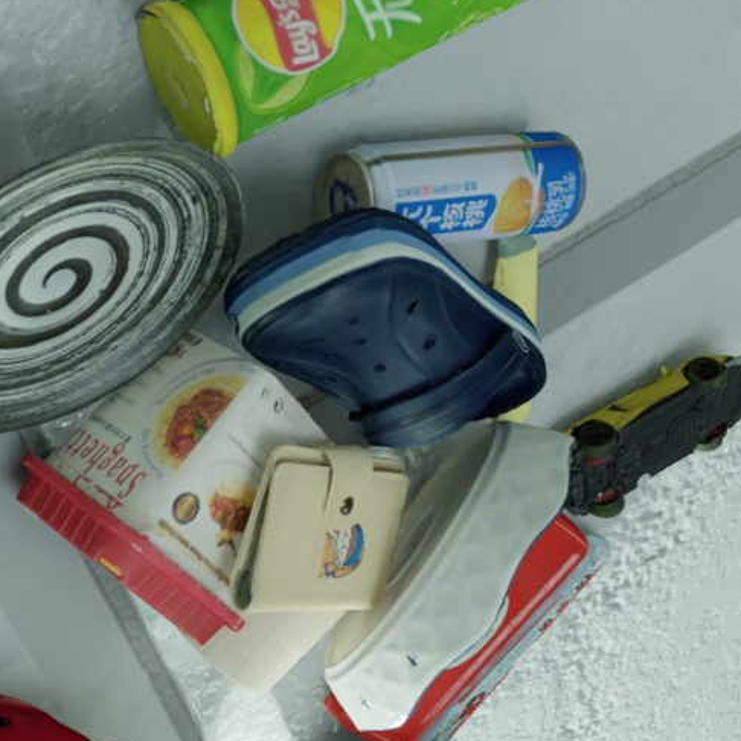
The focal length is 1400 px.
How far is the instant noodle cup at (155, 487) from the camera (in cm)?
70.7
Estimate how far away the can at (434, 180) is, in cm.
71.4
